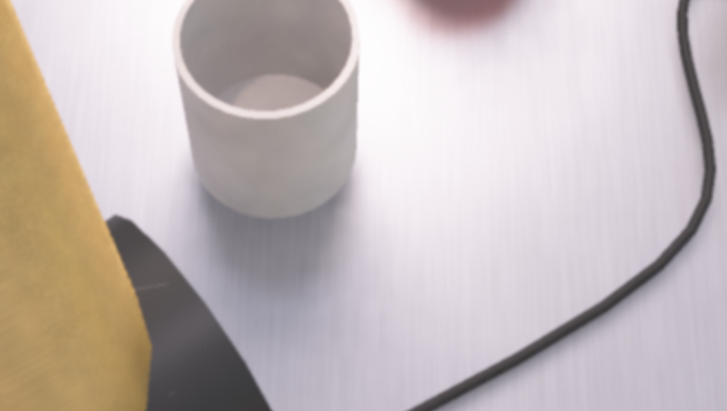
camera distance difference the surface at 689,86 vs the surface at 194,336 (cm) ... 22.7
camera distance difference the surface at 298,392 vs the surface at 86,253 (cm) ... 22.5
farther from camera (the surface at 680,37 vs the surface at 231,404) ... surface at 680,37
the mug at 271,65 depth (from camera) (cm) ... 61.9
the surface at 295,373 depth value (cm) ... 56.5
the mug at 271,65 to the surface at 86,253 straight line (cm) ... 29.3
